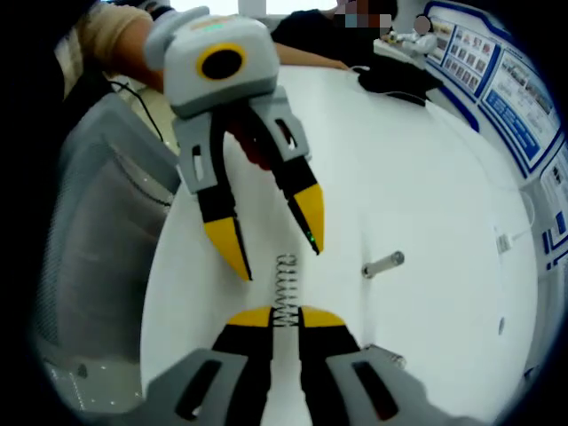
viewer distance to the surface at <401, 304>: 0.16 m
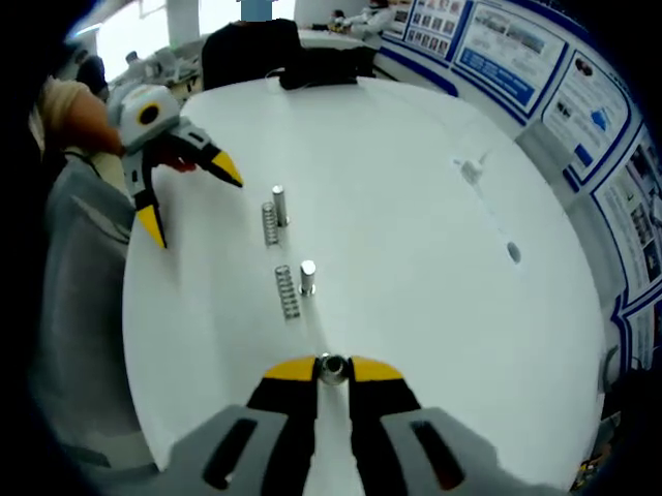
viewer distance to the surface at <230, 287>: 0.21 m
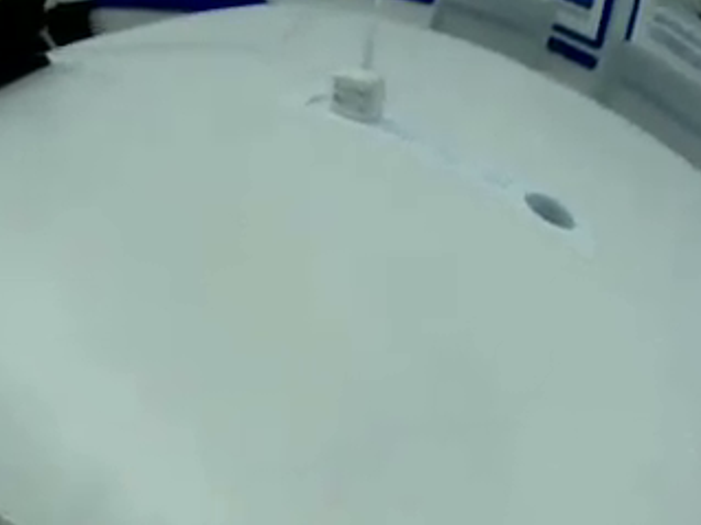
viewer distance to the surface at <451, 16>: 1.62 m
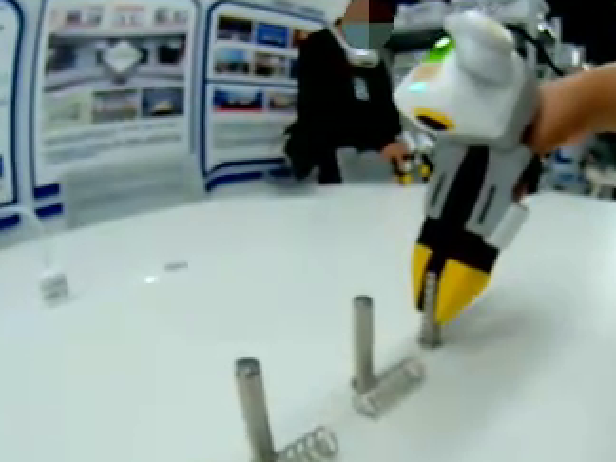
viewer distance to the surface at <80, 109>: 1.78 m
